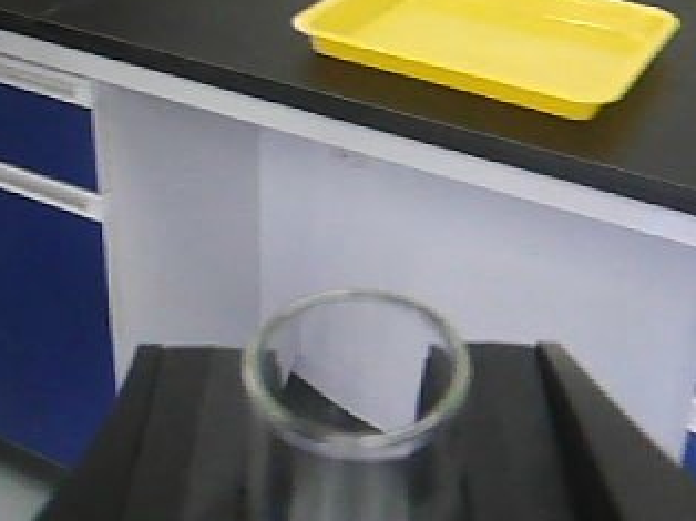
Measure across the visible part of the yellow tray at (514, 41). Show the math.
True span ≈ 32.8 cm
Opposite edges: (325, 0), (641, 69)
Apparent span = √((641 − 325)² + (69 − 0)²) = 323 px
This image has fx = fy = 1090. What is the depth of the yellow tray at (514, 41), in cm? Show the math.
Depth = focal length × true span / apparent span = 1090 × 32.8 / 323 = 110.7 cm
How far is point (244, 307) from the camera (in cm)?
165.6
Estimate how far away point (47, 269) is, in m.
1.359
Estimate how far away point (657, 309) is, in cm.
137.2
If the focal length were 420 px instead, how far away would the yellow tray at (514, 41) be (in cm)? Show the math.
Depth = focal length × true span / apparent span = 420 × 32.8 / 323 = 42.7 cm
